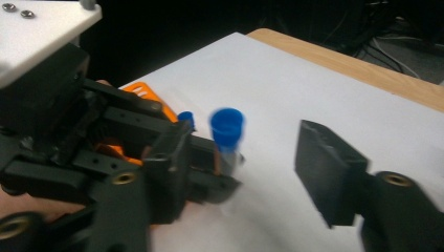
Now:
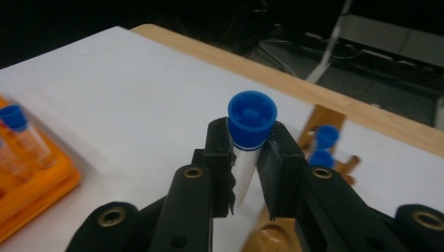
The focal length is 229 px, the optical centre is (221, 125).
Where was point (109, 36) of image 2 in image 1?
[229, 42]
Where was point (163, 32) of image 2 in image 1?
[279, 36]
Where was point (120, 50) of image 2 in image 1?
[241, 56]
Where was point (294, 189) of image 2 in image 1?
on the gripper
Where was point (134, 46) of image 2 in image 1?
[253, 52]
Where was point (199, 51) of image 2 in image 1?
[318, 57]
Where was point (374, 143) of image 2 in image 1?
out of view
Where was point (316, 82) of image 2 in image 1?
out of view
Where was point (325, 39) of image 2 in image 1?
out of view
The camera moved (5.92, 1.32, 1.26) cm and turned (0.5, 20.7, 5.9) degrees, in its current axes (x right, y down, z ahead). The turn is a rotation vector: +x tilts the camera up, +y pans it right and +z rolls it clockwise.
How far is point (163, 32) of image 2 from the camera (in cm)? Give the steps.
Match in image 1: (279, 36)
Lens distortion: small
Corrected for the turn = (279, 36) rotated by (-0.5, -20.7, -5.9) degrees = (186, 39)
Shift in x = 186 - 163 = 23 px
Pixels from centre = 186 - 221 = -35 px
Depth = (focal length * move right - pixels from centre * move ahead) / shift = (229 * 5.92 - (-35) * 1.26) / 23 = (1355.68 - (-44.1)) / 23 = 1399.78 / 23 = 60.9 cm
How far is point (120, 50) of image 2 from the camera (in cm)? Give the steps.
Match in image 1: (241, 56)
Lens distortion: small
Corrected for the turn = (241, 56) rotated by (-0.5, -20.7, -5.9) degrees = (149, 58)
Shift in x = 149 - 120 = 29 px
Pixels from centre = 149 - 221 = -72 px
Depth = (focal length * move right - pixels from centre * move ahead) / shift = (229 * 5.92 - (-72) * 1.26) / 29 = (1355.68 - (-90.72)) / 29 = 1446.4 / 29 = 49.9 cm
